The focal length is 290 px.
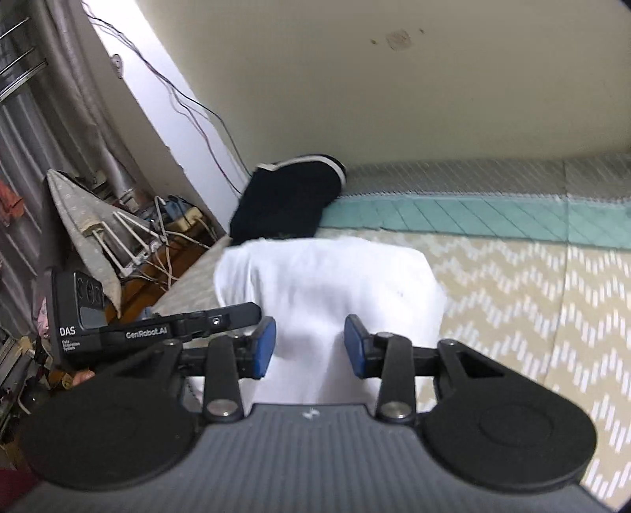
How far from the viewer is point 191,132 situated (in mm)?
695

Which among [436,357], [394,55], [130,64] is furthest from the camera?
[130,64]

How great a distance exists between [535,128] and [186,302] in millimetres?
612

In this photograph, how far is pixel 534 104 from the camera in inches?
10.79

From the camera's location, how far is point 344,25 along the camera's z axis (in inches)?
13.87

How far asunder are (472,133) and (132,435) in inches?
19.15

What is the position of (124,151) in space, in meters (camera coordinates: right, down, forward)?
(-0.698, -0.417, 0.832)

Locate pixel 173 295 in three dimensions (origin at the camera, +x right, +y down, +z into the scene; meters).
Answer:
(-0.278, 0.054, 0.518)

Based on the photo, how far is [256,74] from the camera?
52.1cm

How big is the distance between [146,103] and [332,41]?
519 millimetres

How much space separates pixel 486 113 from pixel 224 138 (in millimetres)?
658

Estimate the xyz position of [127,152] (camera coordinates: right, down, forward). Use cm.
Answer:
(-68.5, -41.1, 84.2)

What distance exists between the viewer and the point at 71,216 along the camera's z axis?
1.841 ft

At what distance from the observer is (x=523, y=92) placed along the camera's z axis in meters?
0.27

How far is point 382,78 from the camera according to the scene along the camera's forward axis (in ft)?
1.30

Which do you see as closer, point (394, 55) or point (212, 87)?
point (394, 55)

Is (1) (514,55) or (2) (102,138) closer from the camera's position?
(1) (514,55)

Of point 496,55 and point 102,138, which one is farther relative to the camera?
point 102,138

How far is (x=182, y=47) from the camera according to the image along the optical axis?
53.9 cm

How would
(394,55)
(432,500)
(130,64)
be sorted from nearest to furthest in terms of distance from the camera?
(432,500), (394,55), (130,64)

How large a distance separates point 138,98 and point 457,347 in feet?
2.79

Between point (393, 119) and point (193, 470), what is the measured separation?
0.51 meters

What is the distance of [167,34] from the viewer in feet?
1.69
